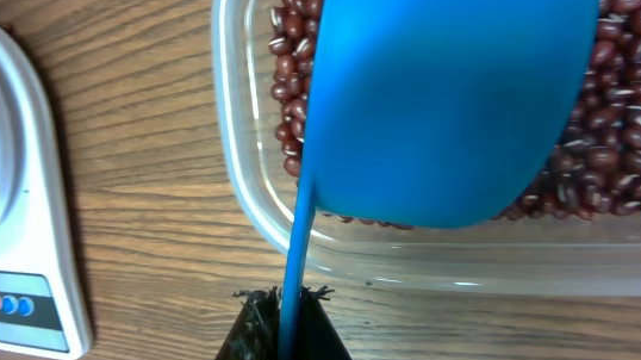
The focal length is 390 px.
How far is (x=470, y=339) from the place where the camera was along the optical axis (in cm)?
18.2

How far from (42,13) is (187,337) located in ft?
0.686

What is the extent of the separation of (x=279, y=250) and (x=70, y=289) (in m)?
0.134

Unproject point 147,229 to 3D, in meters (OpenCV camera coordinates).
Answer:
(-0.101, 0.029, 0.218)

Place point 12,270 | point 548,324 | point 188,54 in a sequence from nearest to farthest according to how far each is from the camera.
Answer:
point 548,324, point 188,54, point 12,270

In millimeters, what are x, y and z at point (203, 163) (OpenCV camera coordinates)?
(-63, -9, 202)

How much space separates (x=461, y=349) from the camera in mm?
184

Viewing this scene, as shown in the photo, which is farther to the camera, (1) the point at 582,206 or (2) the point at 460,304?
(2) the point at 460,304

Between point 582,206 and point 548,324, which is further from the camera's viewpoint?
point 548,324

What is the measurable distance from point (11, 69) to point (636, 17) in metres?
0.281

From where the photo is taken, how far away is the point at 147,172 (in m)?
0.212

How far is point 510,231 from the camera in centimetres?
17.1

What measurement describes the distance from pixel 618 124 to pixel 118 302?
266mm

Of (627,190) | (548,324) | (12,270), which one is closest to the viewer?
(627,190)

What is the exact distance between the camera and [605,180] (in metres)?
0.146

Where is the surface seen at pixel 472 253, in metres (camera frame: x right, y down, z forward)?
(0.067, 0.032, 0.176)

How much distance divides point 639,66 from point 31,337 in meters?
0.341

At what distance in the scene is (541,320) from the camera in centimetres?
17.3

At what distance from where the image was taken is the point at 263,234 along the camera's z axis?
0.196 meters

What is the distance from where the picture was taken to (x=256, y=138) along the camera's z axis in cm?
19.2

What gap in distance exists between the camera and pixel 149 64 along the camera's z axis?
0.200 metres

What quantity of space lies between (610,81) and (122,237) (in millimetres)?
245
